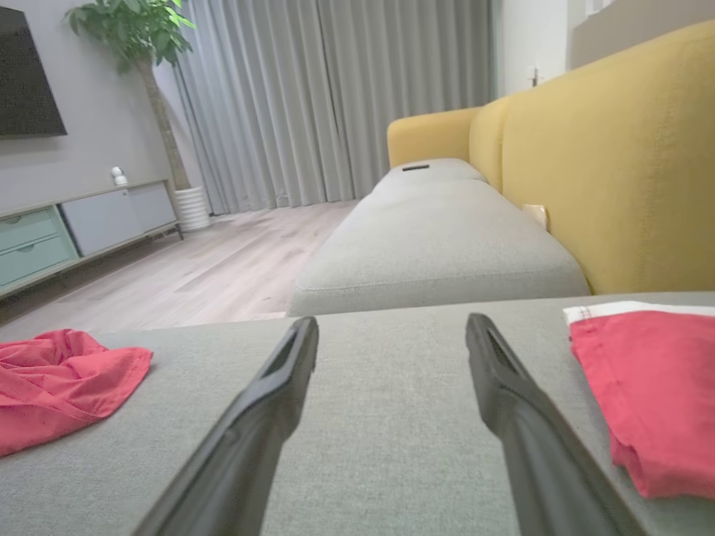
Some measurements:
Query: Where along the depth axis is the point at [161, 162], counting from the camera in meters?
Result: 3.55 m
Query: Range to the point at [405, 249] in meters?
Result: 0.74 m
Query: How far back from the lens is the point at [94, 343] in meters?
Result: 0.45 m
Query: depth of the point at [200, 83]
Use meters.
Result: 3.79 m
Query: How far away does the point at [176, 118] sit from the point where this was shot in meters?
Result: 3.78 m
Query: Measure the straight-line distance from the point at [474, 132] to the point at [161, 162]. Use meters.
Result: 2.81 m
